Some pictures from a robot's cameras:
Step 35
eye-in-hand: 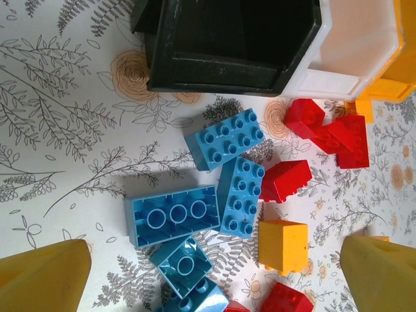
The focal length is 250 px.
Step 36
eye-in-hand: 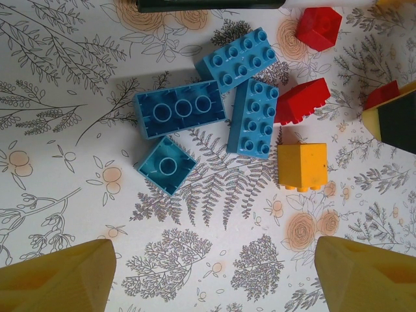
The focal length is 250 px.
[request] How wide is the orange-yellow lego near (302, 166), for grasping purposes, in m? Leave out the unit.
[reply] 0.044
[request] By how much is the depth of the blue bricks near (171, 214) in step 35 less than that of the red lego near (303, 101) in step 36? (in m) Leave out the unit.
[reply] 0.037
